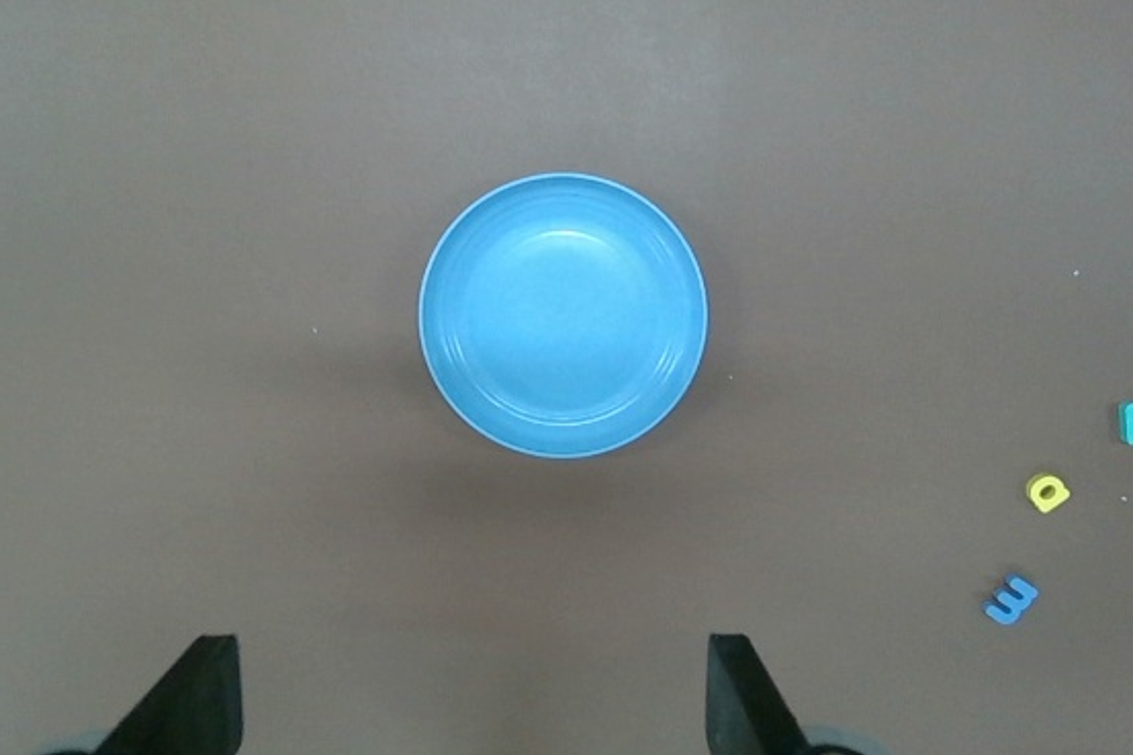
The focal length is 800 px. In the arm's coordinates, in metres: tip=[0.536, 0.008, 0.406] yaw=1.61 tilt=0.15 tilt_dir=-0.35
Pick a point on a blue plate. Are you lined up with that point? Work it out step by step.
Blue plate: pixel (561, 316)
Where the gripper would land: (543, 310)
Error right in the picture ≈ 0.012 m
Error up in the picture ≈ -0.004 m
Picture right, in the arm's axes = (cos(yaw), sin(yaw)) = (cos(1.61), sin(1.61)) = (-0.039, 0.999)
Picture up, in the arm's axes = (-sin(yaw), cos(yaw)) = (-0.999, -0.039)
Move = error right × picture right + error up × picture up = 0.012 × (-0.039, 0.999) + (-0.004) × (-0.999, -0.039) = (0.004, 0.012) m
Target = tip + move = (0.536, 0.008) + (0.004, 0.012) = (0.540, 0.020) m
Distance to move = √(0.004² + 0.012²) = 0.013 m
Lined up (within 0.02 m)? 0.013 < 0.02, so yes
